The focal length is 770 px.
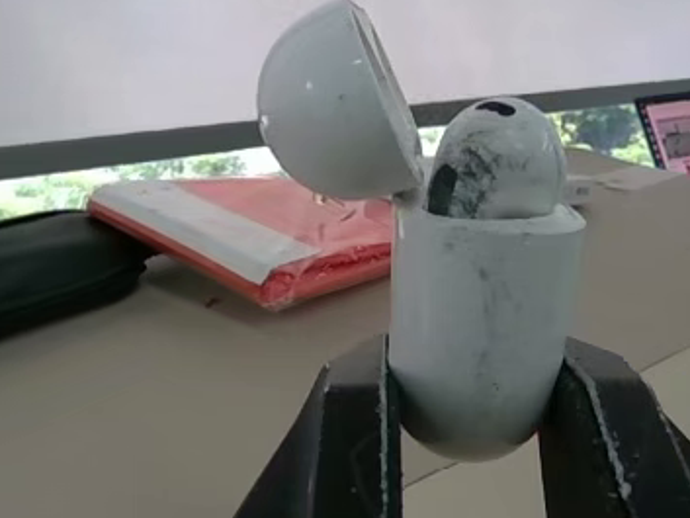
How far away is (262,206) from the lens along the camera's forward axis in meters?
0.51

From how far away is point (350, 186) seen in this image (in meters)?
0.08

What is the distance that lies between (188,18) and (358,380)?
747 millimetres

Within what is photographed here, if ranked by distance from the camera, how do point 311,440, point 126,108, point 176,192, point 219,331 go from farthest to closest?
1. point 126,108
2. point 176,192
3. point 219,331
4. point 311,440

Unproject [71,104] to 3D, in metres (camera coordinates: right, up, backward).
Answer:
(-0.251, 0.141, -0.741)

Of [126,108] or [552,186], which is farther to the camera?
[126,108]

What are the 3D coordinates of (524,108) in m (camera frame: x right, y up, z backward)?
(0.019, 0.016, -0.081)

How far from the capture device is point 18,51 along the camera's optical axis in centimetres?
71.0

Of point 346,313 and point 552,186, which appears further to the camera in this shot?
point 346,313

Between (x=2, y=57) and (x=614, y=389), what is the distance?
73.0 centimetres

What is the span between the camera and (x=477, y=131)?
3.11 inches

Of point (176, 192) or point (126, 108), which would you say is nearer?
point (176, 192)

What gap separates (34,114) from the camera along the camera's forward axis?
0.73 metres

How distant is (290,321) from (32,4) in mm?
452

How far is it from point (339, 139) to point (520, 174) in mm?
19

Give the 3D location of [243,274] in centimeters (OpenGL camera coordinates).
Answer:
(-5.4, -0.9, -41.8)

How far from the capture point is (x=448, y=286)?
7.9cm

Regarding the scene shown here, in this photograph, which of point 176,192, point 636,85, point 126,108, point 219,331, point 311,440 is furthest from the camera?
point 636,85

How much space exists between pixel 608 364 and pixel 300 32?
4.9 cm

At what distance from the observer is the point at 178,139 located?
0.79 metres

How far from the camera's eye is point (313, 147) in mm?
78

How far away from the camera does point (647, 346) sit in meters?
0.39

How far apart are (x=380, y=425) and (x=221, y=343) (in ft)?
1.08
